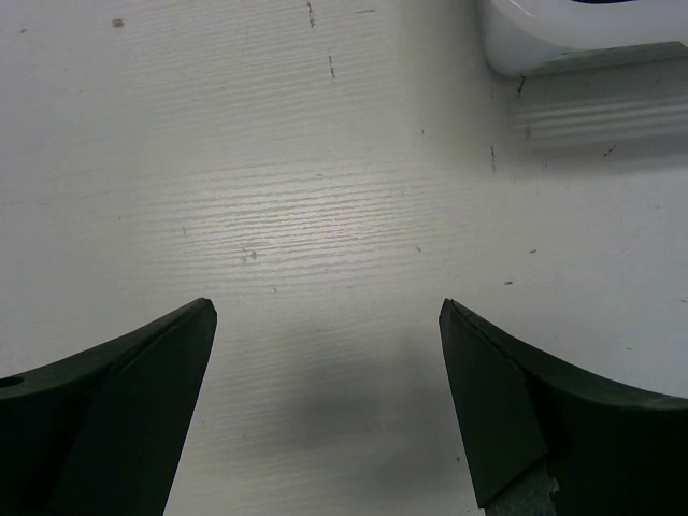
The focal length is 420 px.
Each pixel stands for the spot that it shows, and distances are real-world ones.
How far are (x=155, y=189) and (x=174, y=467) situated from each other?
165 mm

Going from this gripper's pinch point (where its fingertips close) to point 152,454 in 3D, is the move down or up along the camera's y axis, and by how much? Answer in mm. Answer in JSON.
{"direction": "down", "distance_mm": 30}

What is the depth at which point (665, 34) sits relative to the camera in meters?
0.131

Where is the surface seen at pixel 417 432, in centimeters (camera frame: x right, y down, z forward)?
(3.9, 9.0, 22.5)

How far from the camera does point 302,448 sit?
0.226m

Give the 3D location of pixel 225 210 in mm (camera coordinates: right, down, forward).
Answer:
(-66, -30, 234)

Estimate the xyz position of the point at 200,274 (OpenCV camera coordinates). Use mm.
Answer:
(-80, 6, 232)

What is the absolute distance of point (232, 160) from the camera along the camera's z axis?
0.235 metres

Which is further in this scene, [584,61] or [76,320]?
[76,320]

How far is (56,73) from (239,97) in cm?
10.8

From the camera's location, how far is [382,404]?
0.743ft

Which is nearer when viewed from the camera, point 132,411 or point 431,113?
point 132,411

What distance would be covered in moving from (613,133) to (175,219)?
0.813 ft

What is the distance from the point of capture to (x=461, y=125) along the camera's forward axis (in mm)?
233

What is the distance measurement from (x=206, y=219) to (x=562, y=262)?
0.197m

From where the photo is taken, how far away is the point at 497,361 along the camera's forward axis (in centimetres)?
9.7

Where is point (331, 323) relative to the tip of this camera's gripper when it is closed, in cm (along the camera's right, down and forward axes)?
(-0.1, 1.5, 8.0)

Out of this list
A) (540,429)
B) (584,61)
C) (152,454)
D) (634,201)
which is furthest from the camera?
(634,201)

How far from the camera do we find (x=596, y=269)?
0.747ft

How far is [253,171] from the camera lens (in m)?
0.235

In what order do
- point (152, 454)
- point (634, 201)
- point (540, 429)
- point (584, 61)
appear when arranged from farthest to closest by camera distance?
point (634, 201) > point (584, 61) > point (152, 454) > point (540, 429)

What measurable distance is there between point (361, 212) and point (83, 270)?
159mm

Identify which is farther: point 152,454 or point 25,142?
point 25,142

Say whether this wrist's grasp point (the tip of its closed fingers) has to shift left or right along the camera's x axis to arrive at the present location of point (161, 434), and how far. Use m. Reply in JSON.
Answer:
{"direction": "left", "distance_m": 0.041}

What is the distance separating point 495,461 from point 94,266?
227 millimetres

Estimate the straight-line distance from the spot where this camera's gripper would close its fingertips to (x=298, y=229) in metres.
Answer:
0.093

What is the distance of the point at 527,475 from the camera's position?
3.19 inches
